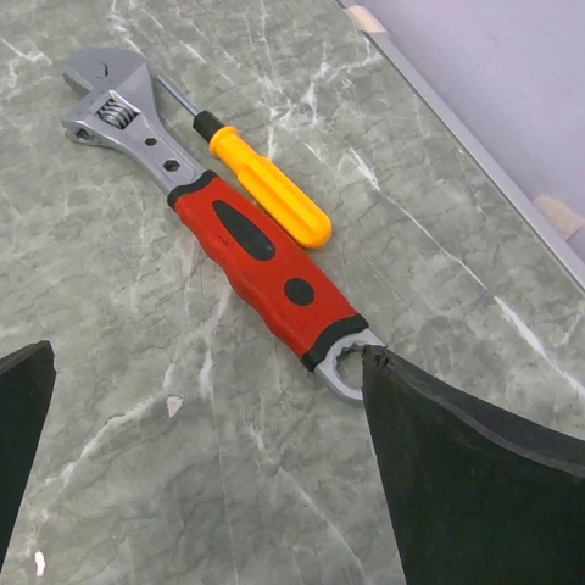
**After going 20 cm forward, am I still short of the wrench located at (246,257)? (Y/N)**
N

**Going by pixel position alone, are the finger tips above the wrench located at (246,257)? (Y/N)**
N

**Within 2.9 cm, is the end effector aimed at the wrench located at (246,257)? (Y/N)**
N

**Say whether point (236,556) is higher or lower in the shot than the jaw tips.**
lower

